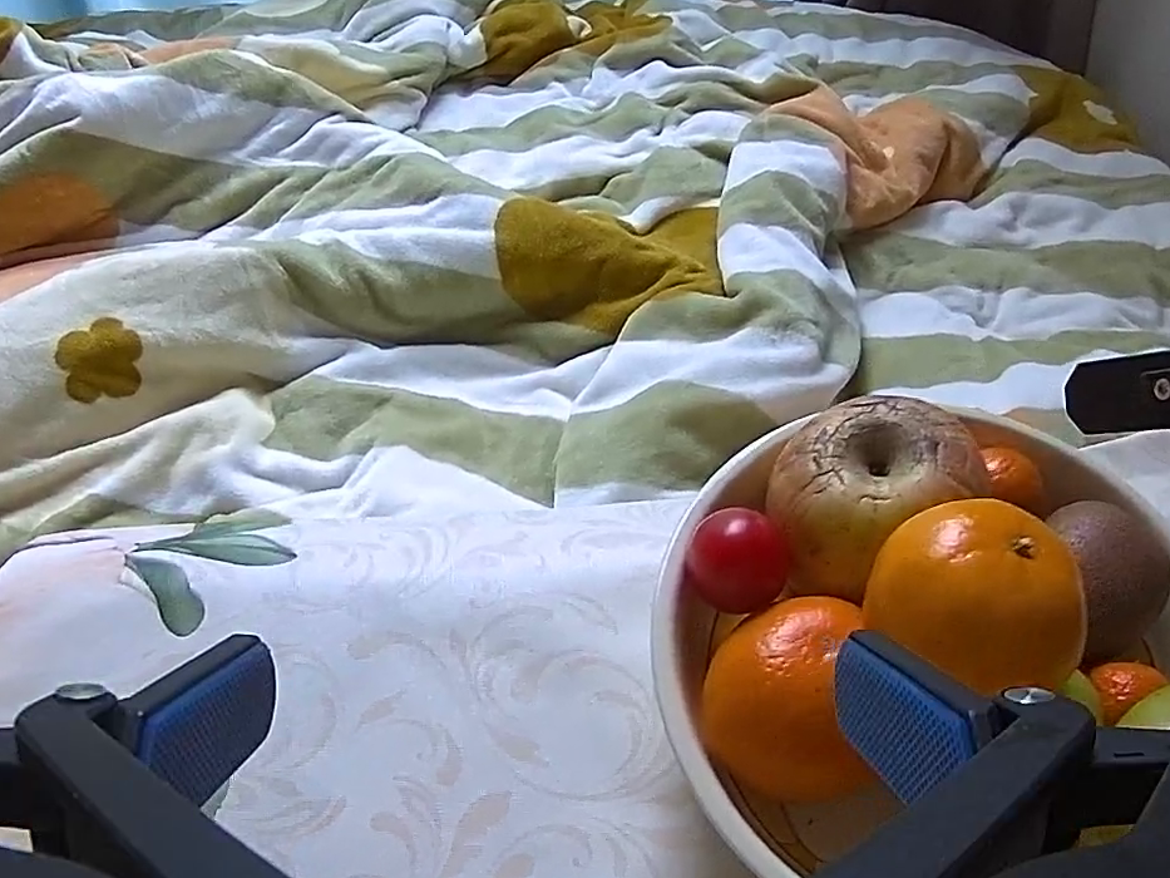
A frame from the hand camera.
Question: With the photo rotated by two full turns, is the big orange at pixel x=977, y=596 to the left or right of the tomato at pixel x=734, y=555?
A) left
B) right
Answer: B

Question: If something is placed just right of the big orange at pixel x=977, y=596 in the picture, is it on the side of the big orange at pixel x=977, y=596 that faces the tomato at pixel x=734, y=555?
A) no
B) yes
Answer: A

